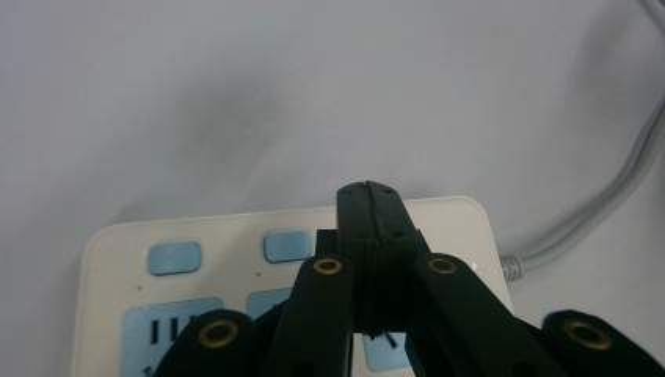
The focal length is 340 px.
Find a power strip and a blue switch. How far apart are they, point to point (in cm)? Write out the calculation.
Power strip: at (140, 300), depth ≈ 12.4 cm
Blue switch: at (174, 256), depth ≈ 13.0 cm
Difference in the image plane ≈ 1.8 cm
Depth difference = 13.0 − 12.4 = 0.6 cm
Straight-line distance = √(difference in the image plane² + depth difference²) = √(1.8² + 0.6²) = 1.9 cm
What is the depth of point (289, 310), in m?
0.058
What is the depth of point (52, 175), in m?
0.161
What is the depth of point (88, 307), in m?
0.121
